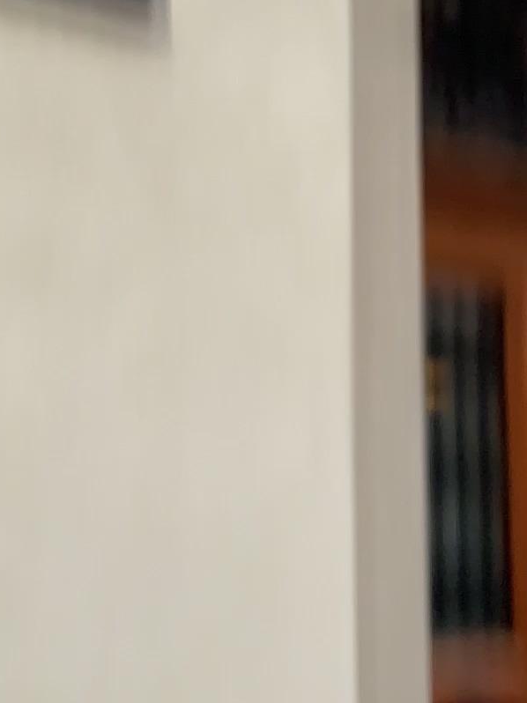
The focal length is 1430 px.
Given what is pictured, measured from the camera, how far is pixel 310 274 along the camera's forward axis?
273cm

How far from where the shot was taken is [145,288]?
2479 millimetres

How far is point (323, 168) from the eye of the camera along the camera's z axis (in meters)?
2.76

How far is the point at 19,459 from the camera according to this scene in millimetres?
2309

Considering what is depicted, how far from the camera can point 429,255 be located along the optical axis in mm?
3410

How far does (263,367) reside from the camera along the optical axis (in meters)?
2.64

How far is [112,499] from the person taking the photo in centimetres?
242
